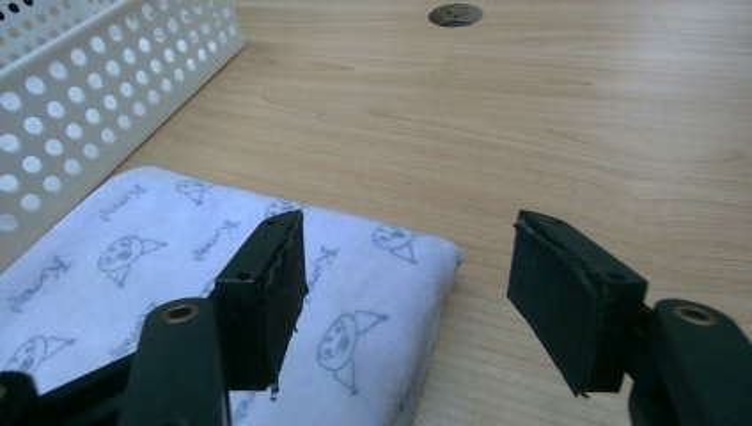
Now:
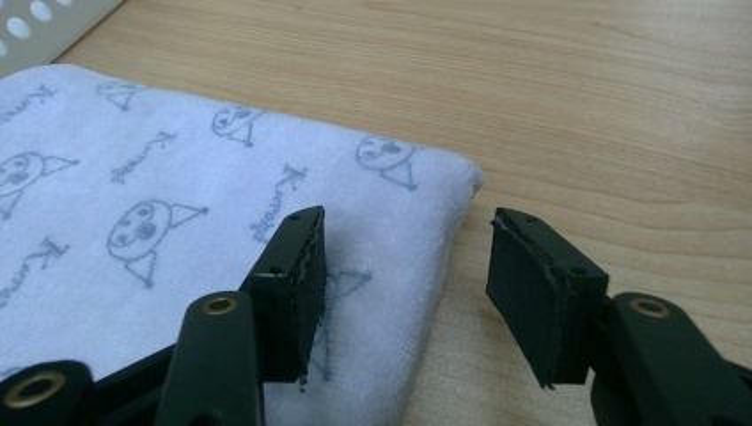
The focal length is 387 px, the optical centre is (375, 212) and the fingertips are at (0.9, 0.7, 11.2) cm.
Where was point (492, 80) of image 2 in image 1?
[471, 175]
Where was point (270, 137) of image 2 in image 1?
[309, 226]
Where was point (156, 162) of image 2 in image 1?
[226, 244]
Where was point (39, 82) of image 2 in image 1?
[135, 182]
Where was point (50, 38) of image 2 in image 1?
[128, 140]
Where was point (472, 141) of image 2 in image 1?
[457, 224]
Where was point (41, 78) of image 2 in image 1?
[136, 179]
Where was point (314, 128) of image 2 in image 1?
[342, 219]
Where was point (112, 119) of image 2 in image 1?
[190, 211]
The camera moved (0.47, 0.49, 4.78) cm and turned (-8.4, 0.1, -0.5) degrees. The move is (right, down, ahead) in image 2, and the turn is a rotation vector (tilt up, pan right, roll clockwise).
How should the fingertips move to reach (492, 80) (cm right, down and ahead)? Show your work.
In image 1: (471, 175)
Lens distortion: small
Corrected for the turn = (471, 175) rotated by (8.4, -0.1, 0.5) degrees = (473, 117)
Shift in y = 117 - 80 = 37 px
Pixels from centre = 117 - 212 = -95 px
Depth = (focal length * move down - pixels from centre * move ahead) / shift = (387 * 0.49 - (-95) * 4.78) / 37 = (189.63 - (-454.1)) / 37 = 643.73 / 37 = 17.4 cm
Right of the camera = (x - centre x) * depth / focal length = (492 - 375) * 17.4 / 387 = 5.3 cm
Down from the camera = (y - centre y) * depth / focal length = (80 - 212) * 17.4 / 387 = -5.9 cm
Offset = (right, down, depth) - fingertips = (5.3, -5.9, 17.4) - (0.9, 0.7, 11.2) = (4.4, -6.6, 6.2) cm
Between the fingers? no
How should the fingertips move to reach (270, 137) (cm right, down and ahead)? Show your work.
In image 1: (309, 226)
Lens distortion: small
Corrected for the turn = (309, 226) rotated by (8.4, -0.1, 0.5) degrees = (308, 168)
Shift in x = 308 - 270 = 38 px
Pixels from centre = 308 - 375 = -67 px
Depth = (focal length * move right - pixels from centre * move ahead) / shift = (387 * 0.47 - (-67) * 4.78) / 38 = (181.89 - (-320.26)) / 38 = 502.15 / 38 = 13.2 cm
Right of the camera = (x - centre x) * depth / focal length = (270 - 375) * 13.2 / 387 = -3.6 cm
Down from the camera = (y - centre y) * depth / focal length = (137 - 212) * 13.2 / 387 = -2.6 cm
Offset = (right, down, depth) - fingertips = (-3.6, -2.6, 13.2) - (0.9, 0.7, 11.2) = (-4.5, -3.3, 2.0) cm
Between the fingers? no
